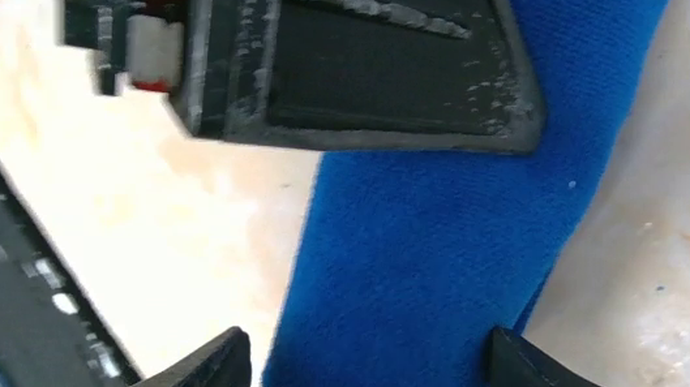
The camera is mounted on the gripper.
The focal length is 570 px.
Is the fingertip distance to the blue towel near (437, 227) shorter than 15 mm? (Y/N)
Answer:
N
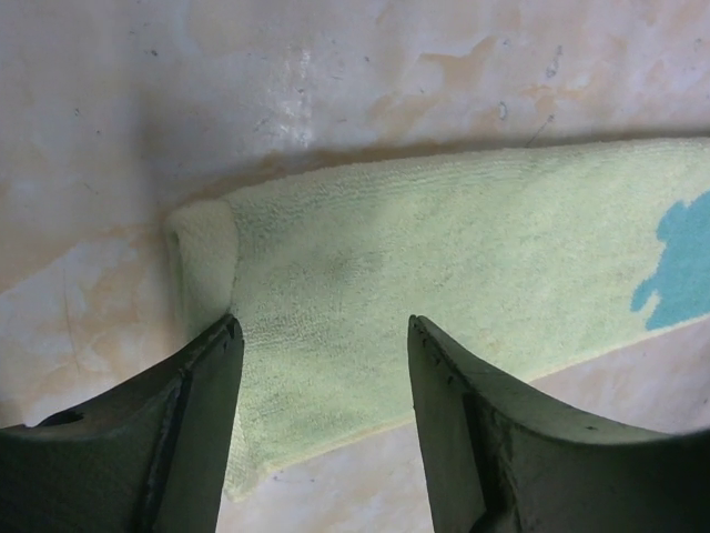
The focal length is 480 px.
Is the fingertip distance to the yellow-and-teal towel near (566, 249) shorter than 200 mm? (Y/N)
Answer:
Y
